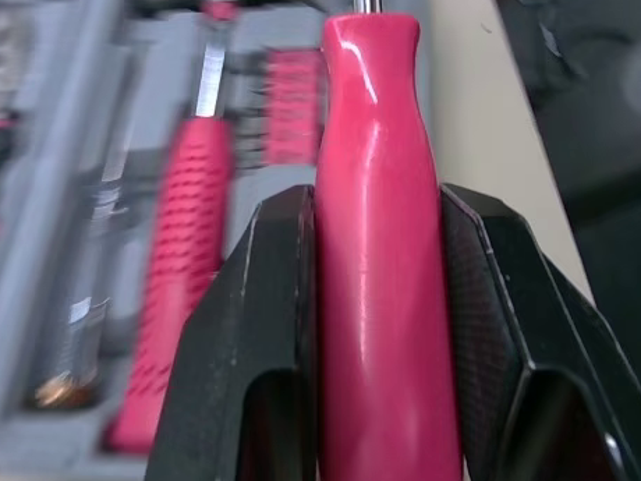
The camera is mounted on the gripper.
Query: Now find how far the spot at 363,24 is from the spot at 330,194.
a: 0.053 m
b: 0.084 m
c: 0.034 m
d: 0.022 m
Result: c
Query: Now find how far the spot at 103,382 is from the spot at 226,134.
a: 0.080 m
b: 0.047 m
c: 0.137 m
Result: a
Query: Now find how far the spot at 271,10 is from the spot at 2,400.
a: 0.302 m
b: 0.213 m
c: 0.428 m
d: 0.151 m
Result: d
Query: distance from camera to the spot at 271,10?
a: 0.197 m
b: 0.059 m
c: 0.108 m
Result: a
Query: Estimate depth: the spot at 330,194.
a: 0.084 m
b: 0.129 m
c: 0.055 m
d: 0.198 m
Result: a
